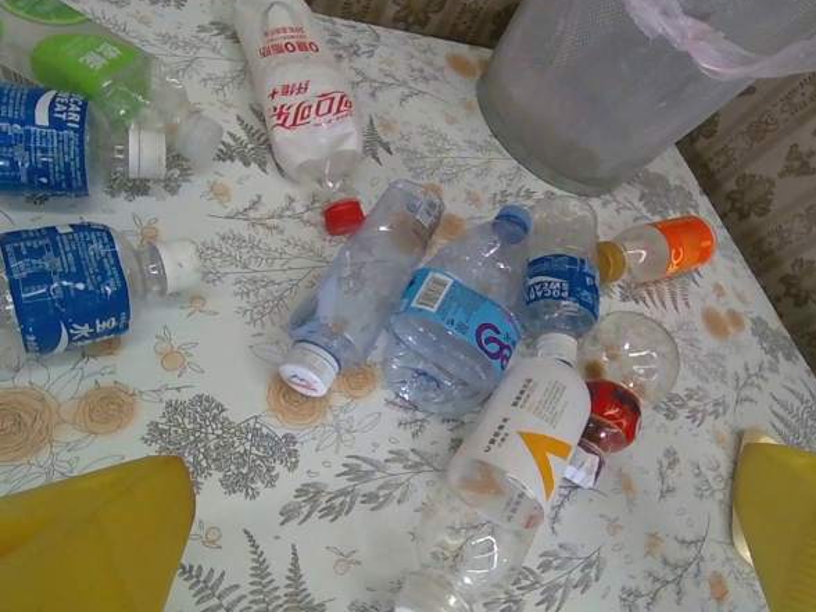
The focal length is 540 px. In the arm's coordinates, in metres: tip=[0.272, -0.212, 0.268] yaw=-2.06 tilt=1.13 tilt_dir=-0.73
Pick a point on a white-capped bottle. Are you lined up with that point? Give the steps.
White-capped bottle: at (75, 279)
Spot straight below the gripper: (233, 601)
Gap right in the picture ≈ -0.112 m
Gap up in the picture ≈ 0.128 m
Picture right, in the arm's axes = (cos(yaw), sin(yaw)) = (cos(-2.06), sin(-2.06)) = (-0.470, -0.883)
Picture up, in the arm's axes = (-sin(yaw), cos(yaw)) = (0.883, -0.470)
Move = gap right × picture right + gap up × picture up = -0.112 × (-0.470, -0.883) + 0.128 × (0.883, -0.470) = (0.166, 0.039) m
New position = tip + move = (0.272, -0.212) + (0.166, 0.039) = (0.438, -0.173) m
Length of the move = √(0.166² + 0.039²) = 0.171 m
Lined up (within 0.02 m)? 0.171 ≥ 0.02, so no
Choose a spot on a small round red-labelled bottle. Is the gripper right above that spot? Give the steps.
Small round red-labelled bottle: at (630, 354)
Spot straight below the gripper: (233, 601)
Gap right in the picture ≈ 0.257 m
Gap up in the picture ≈ 0.174 m
Picture right, in the arm's axes = (cos(yaw), sin(yaw)) = (cos(-2.06), sin(-2.06)) = (-0.470, -0.883)
Picture up, in the arm's axes = (-sin(yaw), cos(yaw)) = (0.883, -0.470)
Move = gap right × picture right + gap up × picture up = 0.257 × (-0.470, -0.883) + 0.174 × (0.883, -0.470) = (0.033, -0.309) m
New position = tip + move = (0.272, -0.212) + (0.033, -0.309) = (0.305, -0.521) m
Length of the move = √(0.033² + (-0.309)²) = 0.311 m
Lined up (within 0.02 m)? 0.311 ≥ 0.02, so no
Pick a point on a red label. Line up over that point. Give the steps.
Red label: at (615, 404)
Spot straight below the gripper: (233, 601)
Gap right in the picture ≈ 0.234 m
Gap up in the picture ≈ 0.129 m
Picture right, in the arm's axes = (cos(yaw), sin(yaw)) = (cos(-2.06), sin(-2.06)) = (-0.470, -0.883)
Picture up, in the arm's axes = (-sin(yaw), cos(yaw)) = (0.883, -0.470)
Move = gap right × picture right + gap up × picture up = 0.234 × (-0.470, -0.883) + 0.129 × (0.883, -0.470) = (0.004, -0.267) m
New position = tip + move = (0.272, -0.212) + (0.004, -0.267) = (0.276, -0.479) m
Length of the move = √(0.004² + (-0.267)²) = 0.267 m
Lined up already (within 0.02 m)? 0.267 ≥ 0.02, so no
